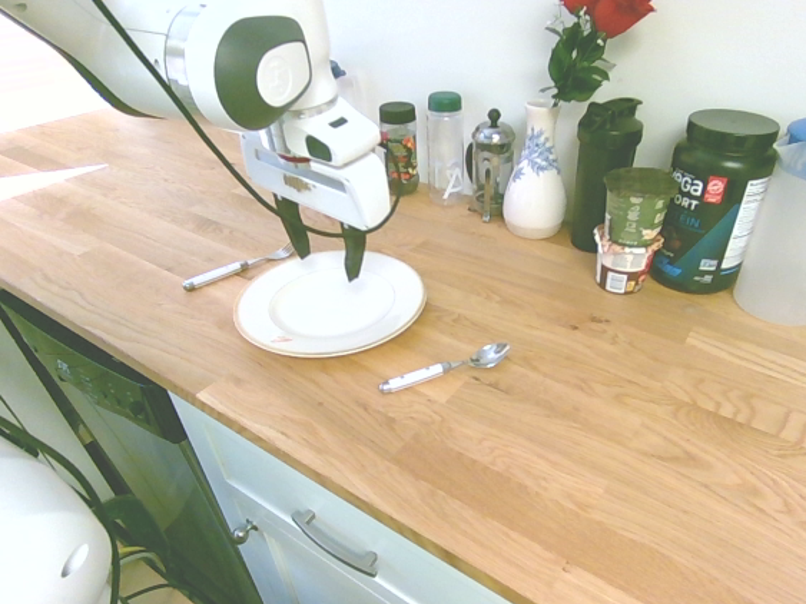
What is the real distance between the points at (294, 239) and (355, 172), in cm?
19.0
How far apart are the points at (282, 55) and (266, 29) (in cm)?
2.1
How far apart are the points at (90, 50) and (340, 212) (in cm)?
25.2
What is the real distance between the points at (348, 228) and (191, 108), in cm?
20.8
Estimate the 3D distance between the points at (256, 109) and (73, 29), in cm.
13.6
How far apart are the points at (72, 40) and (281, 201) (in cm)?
27.8
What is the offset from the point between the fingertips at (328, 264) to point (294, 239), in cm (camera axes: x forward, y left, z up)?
-0.7, 4.2, 3.0
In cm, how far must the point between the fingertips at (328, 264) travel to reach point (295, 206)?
8.1
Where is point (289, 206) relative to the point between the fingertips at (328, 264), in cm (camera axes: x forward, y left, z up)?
-4.1, 3.8, 6.4
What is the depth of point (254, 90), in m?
0.45
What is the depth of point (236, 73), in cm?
43.8
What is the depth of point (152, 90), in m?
0.46
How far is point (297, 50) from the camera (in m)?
0.48
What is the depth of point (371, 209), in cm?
60.0
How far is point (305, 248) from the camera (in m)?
0.74
